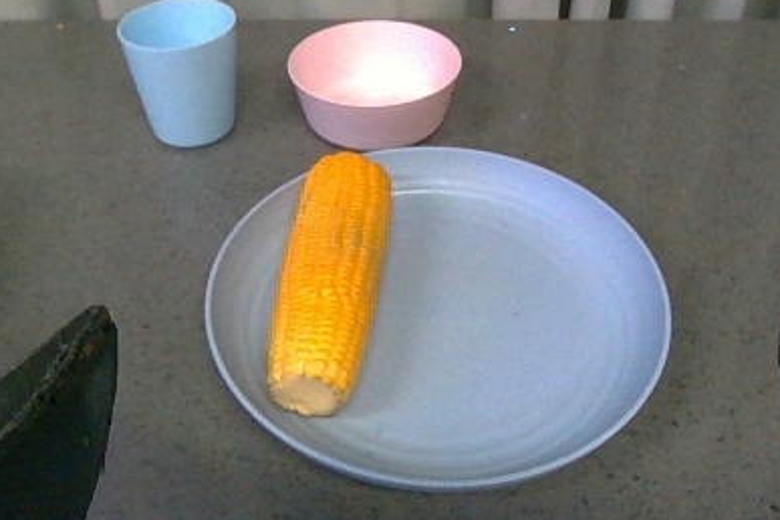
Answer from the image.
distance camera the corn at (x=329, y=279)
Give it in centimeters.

37.5 cm.

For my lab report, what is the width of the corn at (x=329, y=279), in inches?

1.9 in.

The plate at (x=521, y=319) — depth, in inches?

16.1 in.

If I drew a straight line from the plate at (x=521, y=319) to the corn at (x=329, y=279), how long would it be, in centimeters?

10.4 cm.

